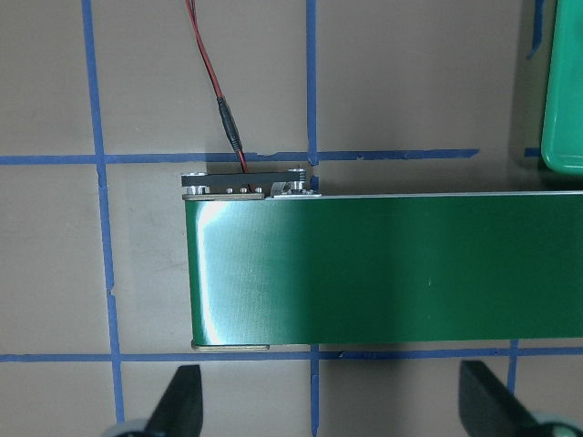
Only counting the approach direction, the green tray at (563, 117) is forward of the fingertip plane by 32 cm.
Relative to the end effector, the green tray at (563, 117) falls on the right.
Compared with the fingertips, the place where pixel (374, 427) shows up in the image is lower.
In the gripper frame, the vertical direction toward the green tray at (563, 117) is up.
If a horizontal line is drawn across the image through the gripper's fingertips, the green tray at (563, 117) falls above it.
